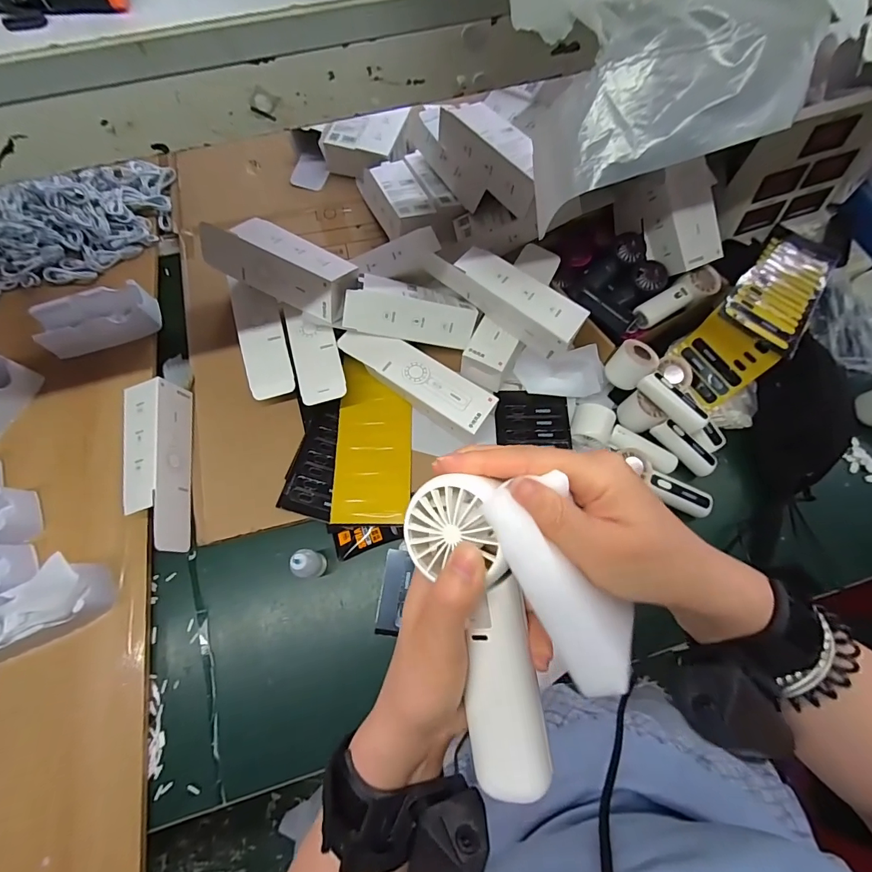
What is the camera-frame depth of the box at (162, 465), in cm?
60.3
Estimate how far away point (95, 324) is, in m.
0.67
